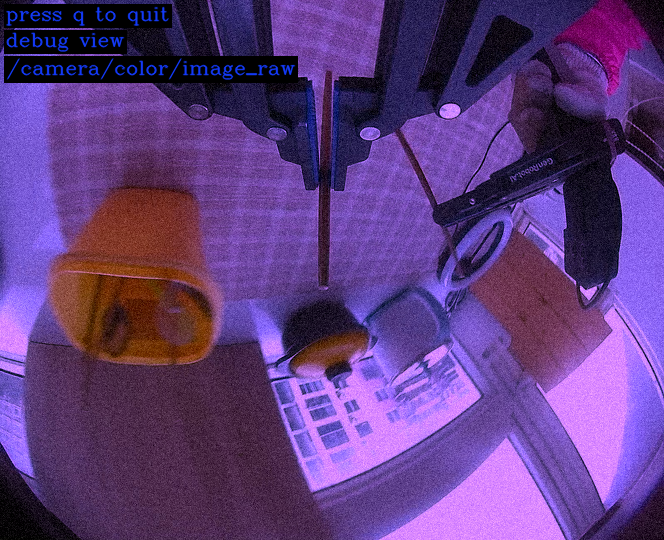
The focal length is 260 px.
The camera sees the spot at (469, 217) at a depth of 19 centimetres.
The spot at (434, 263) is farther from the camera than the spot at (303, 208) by 21 centimetres.
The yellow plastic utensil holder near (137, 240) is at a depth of 14 centimetres.
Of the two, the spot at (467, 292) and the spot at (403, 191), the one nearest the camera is the spot at (403, 191).
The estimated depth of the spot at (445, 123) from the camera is 31 centimetres.
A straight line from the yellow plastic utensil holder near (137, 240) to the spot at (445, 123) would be 39 centimetres long.
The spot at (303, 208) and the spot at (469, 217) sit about 19 centimetres from each other.
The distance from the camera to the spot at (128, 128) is 17 centimetres.
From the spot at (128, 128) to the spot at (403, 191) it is 36 centimetres.
